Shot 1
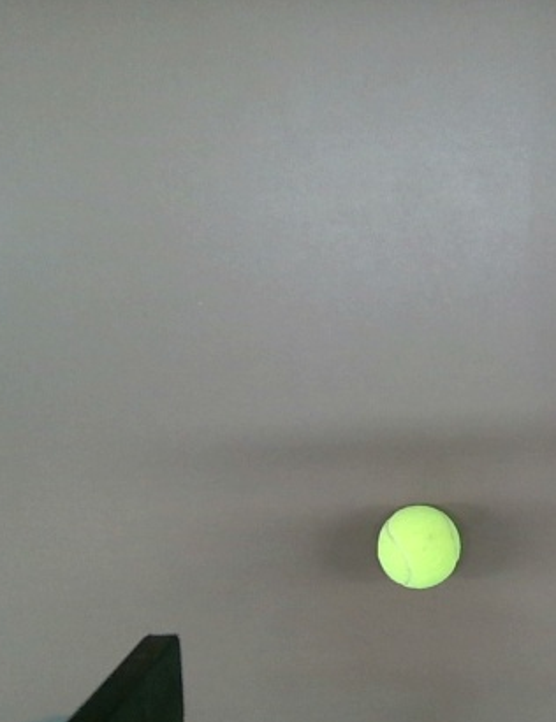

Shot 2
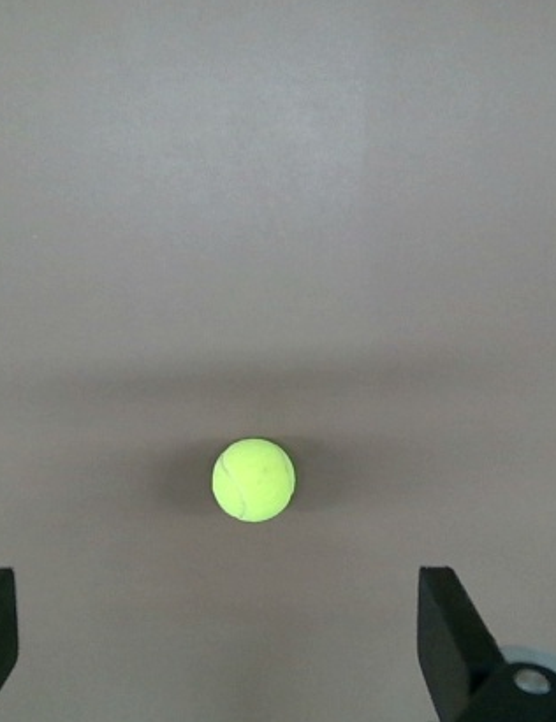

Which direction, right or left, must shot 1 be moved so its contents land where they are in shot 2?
left
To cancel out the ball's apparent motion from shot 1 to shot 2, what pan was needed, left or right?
left
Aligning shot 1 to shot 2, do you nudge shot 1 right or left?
left
